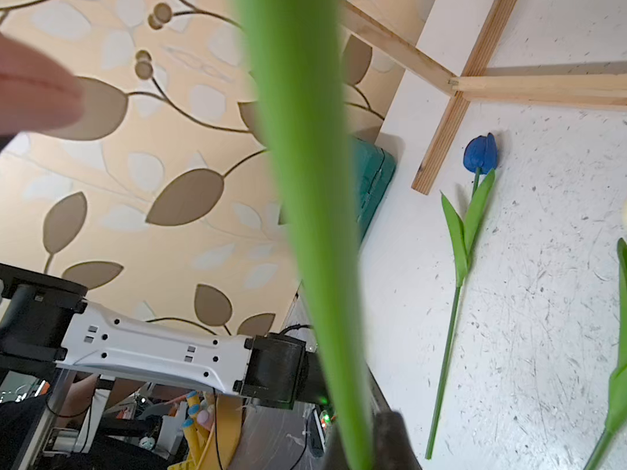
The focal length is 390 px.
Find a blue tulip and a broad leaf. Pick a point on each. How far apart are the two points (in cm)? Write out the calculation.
Blue tulip: at (481, 153), depth ≈ 42.2 cm
Broad leaf: at (446, 207), depth ≈ 44.9 cm
Gap in the image plane ≈ 6.2 cm
Depth gap = 44.9 - 42.2 = 2.7 cm
Distance = √(gap in the image plane² + depth gap²) = √(6.2² + 2.7²) = 6.8 cm
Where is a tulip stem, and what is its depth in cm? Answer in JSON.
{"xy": [458, 284], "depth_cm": 41.9}
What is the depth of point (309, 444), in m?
0.596
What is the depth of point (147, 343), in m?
0.470
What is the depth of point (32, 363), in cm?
41.9
